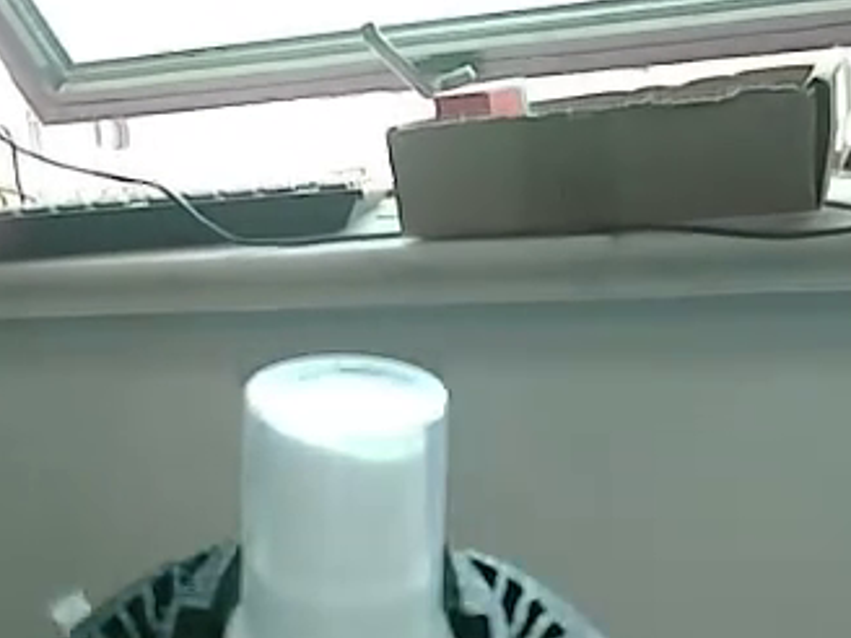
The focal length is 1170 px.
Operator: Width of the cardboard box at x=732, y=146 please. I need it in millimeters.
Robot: Something like 52 millimeters.
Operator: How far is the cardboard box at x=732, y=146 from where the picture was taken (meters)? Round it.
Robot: 0.45 meters.
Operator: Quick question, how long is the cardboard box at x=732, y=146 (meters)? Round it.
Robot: It comes to about 0.18 meters.
